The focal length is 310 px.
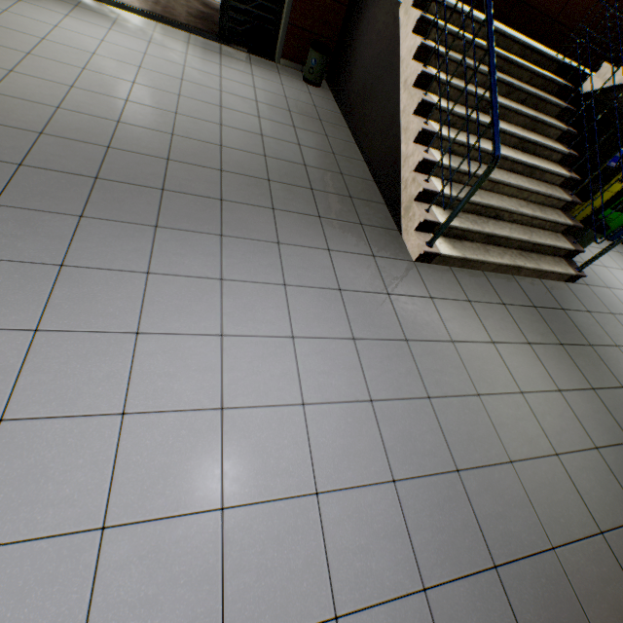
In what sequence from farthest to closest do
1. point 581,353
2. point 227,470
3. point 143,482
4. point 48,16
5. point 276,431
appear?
point 48,16 > point 581,353 > point 276,431 > point 227,470 > point 143,482

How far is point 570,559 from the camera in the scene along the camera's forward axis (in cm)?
195

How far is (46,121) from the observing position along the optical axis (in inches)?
111

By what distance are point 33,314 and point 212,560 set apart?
1638 mm

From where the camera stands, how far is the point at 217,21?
613cm

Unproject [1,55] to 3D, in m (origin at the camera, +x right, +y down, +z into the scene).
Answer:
(-3.17, -2.61, 3.18)

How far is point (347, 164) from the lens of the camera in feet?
13.9

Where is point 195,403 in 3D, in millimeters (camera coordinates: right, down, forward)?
(-666, 527, 1783)

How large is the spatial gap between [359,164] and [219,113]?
1943 mm

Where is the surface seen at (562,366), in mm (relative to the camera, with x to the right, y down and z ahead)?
(2496, 548, 3102)

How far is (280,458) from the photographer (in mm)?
1754

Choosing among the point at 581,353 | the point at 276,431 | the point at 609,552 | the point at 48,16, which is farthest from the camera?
the point at 48,16

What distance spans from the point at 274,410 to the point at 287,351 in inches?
16.9

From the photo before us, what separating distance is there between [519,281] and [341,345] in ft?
9.30

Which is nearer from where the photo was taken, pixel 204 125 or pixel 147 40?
pixel 204 125

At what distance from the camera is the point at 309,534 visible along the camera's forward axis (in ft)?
5.19

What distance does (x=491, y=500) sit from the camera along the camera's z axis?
79.1 inches

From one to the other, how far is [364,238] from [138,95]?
121 inches

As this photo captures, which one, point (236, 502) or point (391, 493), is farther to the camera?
point (391, 493)

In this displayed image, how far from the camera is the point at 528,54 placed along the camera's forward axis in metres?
4.27

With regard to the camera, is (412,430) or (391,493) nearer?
(391,493)

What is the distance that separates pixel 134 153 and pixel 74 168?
0.57 m

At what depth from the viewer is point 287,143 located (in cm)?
405
